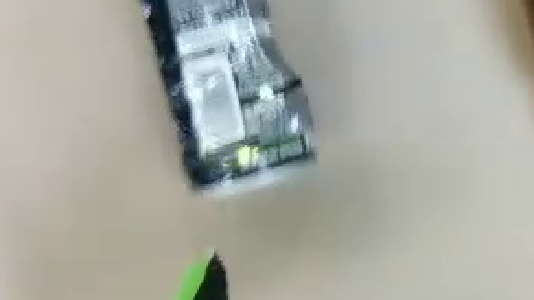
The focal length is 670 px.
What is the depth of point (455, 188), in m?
0.29
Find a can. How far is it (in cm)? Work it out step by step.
Pixel: (216, 56)
Opposite edges: (152, 45), (268, 14)
Apparent span = √((268 - 152)² + (45 - 14)²) = 120 px
Real span ≈ 4.4 cm
Distance = focal length × real span / apparent span = 670 × 4.4 / 120 = 24.6 cm
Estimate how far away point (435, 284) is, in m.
0.30
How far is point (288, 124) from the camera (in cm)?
24.1
